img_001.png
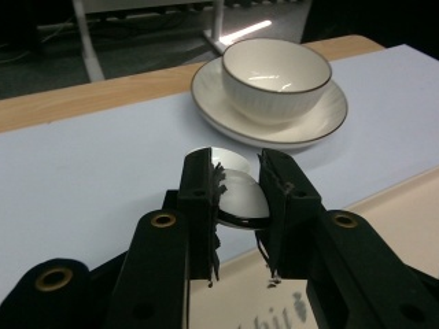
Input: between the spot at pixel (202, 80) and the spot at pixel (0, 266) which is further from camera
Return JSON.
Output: {"result": "spot at pixel (202, 80)"}
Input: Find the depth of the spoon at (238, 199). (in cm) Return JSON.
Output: {"result_cm": 9.6}
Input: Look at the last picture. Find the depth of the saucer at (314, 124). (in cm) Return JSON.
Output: {"result_cm": 34.1}
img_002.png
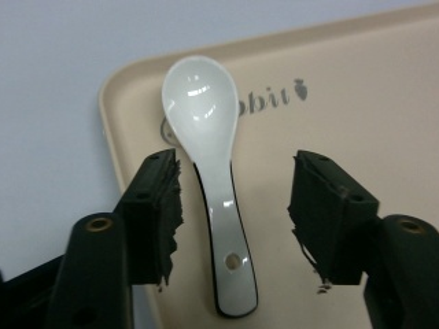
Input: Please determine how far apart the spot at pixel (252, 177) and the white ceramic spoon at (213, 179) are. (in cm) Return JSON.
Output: {"result_cm": 2.1}
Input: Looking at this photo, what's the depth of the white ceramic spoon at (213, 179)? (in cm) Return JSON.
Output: {"result_cm": 15.1}
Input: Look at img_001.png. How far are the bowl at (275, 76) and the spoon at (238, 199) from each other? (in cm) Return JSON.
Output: {"result_cm": 29.6}
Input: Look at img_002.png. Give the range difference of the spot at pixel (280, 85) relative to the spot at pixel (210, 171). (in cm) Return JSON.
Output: {"result_cm": 4.5}
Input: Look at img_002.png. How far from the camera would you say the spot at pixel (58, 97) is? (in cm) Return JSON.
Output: {"result_cm": 18.4}
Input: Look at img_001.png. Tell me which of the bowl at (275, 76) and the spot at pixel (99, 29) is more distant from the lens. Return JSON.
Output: {"result": "spot at pixel (99, 29)"}
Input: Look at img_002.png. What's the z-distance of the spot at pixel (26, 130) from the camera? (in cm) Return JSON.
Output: {"result_cm": 16.7}
